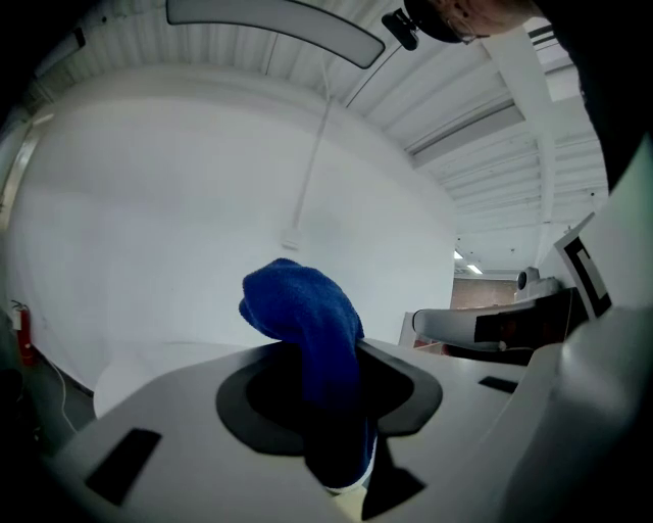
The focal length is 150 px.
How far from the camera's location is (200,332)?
57.2cm

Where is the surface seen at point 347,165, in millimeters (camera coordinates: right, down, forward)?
(148, -649, 933)

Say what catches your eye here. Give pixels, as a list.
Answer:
- white wall [152, 224]

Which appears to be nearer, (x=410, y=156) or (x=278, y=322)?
(x=278, y=322)

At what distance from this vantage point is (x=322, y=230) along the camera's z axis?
0.850 meters

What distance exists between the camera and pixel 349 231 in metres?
0.919

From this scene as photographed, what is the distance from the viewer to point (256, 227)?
0.707 m

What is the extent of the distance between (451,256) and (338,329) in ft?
6.507

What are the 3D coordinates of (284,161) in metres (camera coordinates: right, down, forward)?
(-0.232, -0.568, 0.765)

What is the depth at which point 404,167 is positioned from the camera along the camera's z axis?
1185 millimetres

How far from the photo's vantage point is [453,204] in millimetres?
1572

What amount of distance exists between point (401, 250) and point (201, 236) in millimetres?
1262

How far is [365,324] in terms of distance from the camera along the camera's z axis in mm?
953

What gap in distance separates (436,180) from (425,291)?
1291 millimetres

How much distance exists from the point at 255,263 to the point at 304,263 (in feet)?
0.808

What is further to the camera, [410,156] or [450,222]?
[450,222]

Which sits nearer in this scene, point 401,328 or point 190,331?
point 190,331

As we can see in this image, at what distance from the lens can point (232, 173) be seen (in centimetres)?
65.4
